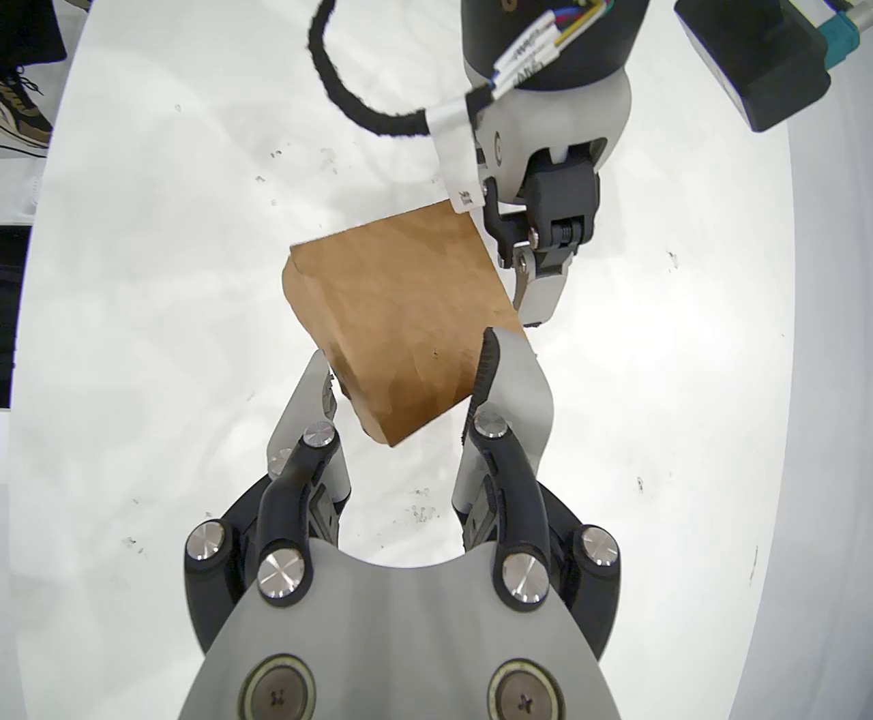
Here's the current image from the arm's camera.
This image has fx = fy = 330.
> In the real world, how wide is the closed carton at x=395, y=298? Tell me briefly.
Edge to edge, the closed carton at x=395, y=298 spans 8 cm.
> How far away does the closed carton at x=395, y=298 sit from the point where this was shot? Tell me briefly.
The camera is separated from the closed carton at x=395, y=298 by 12 cm.
